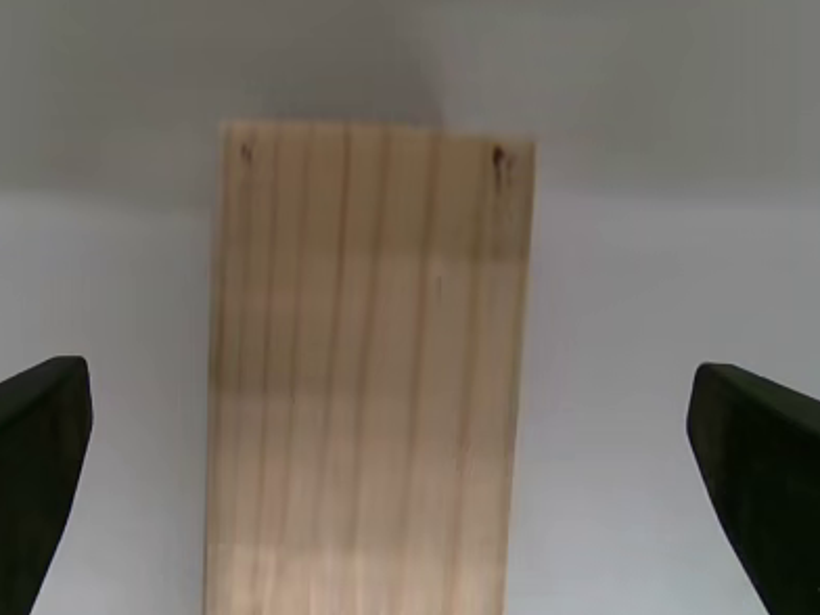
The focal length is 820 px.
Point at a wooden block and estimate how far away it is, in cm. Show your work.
Pixel: (371, 243)
Edges: (210, 431), (511, 447)
Size in pixels = √((511 − 210)² + (447 − 431)²) = 301 px
Physical size ≈ 3.5 cm
Distance = focal length × physical size / size in pixels = 820 × 3.5 / 301 = 9.5 cm
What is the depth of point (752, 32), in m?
0.148
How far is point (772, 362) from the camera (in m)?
0.157
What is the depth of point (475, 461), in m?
0.095
